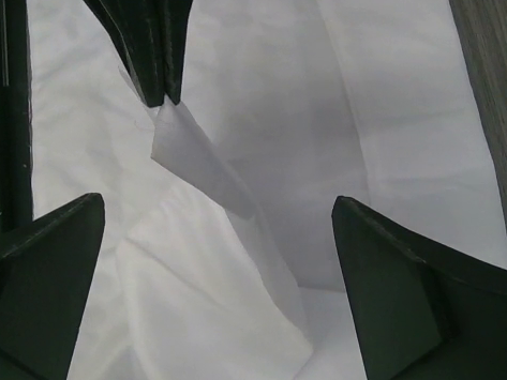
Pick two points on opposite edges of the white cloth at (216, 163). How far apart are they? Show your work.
True size ≈ 34.9 cm
Opposite edges: (33, 180), (484, 140)
Size in the image = √((484 − 33)² + (180 − 140)²) = 453 px
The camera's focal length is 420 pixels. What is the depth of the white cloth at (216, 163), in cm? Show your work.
Distance from the camera = focal length × true size ÷ size in the image = 420 × 34.9 ÷ 453 = 32.4 cm
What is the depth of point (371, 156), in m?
0.311
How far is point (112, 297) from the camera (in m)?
0.315
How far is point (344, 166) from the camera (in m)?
0.316
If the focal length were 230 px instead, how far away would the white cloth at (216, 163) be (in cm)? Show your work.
Distance from the camera = focal length × true size ÷ size in the image = 230 × 34.9 ÷ 453 = 17.7 cm
